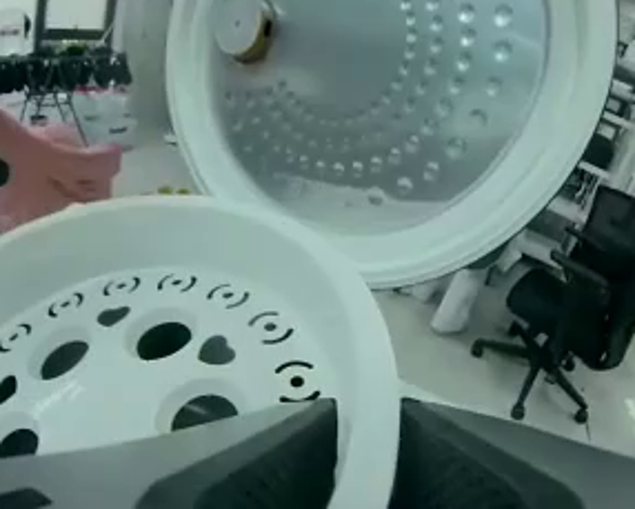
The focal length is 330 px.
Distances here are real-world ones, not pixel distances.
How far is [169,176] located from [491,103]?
3.008 metres

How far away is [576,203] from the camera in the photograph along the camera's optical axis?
2.538 meters

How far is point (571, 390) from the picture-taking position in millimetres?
1298

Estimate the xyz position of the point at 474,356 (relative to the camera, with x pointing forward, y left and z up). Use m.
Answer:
(1.608, -0.809, -0.551)

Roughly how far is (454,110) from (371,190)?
62 mm

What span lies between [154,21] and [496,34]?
175.30 inches

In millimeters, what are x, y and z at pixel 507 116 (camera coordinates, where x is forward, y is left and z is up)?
(133, -87, 65)

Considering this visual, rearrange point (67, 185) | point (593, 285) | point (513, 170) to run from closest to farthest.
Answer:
point (513, 170) → point (593, 285) → point (67, 185)

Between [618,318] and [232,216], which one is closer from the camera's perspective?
[232,216]

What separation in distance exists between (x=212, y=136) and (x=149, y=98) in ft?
13.966

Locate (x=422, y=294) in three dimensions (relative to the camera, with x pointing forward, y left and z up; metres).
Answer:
(1.952, -0.632, -0.249)

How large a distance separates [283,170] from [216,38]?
99mm

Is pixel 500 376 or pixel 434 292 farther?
pixel 434 292

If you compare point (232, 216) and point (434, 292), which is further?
point (434, 292)

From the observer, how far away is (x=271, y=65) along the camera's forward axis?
190 mm

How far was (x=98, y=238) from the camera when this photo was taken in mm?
173

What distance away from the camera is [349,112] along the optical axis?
6.93 inches

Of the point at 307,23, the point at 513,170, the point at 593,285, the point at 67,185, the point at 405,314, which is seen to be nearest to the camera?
the point at 513,170

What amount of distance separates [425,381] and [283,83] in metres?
1.542

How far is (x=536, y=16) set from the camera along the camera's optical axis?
0.108 meters

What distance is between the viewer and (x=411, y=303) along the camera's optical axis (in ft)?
6.322

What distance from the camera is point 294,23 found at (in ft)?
0.567

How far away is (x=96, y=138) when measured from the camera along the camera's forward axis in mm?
2766
